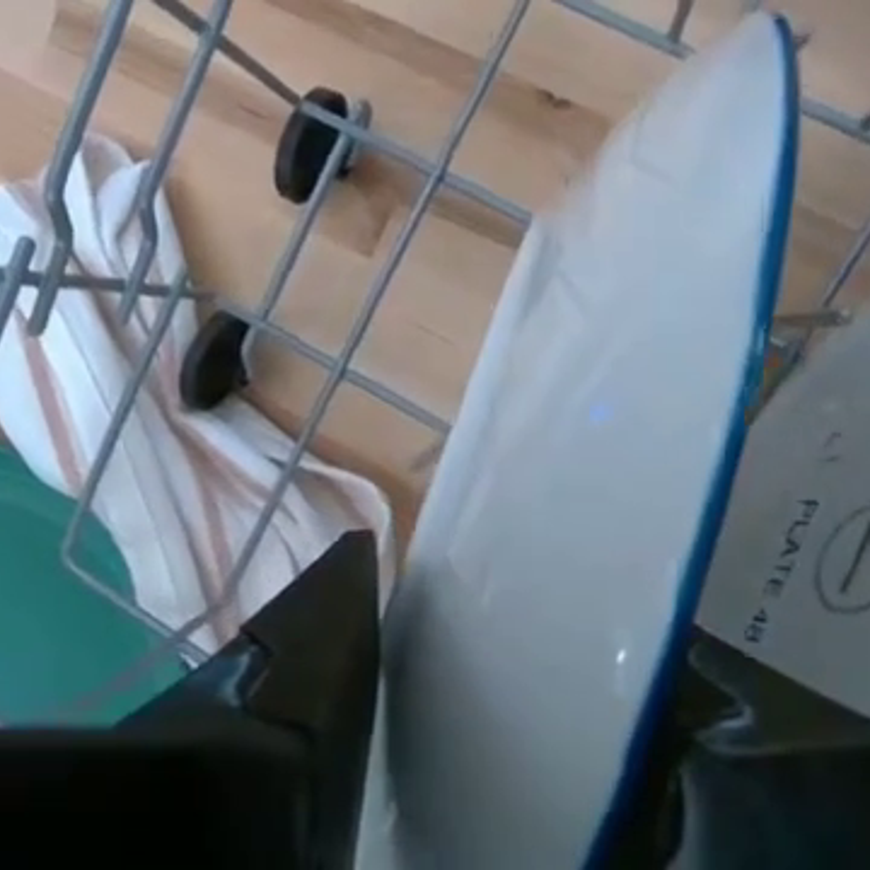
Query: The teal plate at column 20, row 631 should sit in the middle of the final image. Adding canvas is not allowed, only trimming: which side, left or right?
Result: right
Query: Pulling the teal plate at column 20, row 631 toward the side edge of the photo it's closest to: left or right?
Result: left
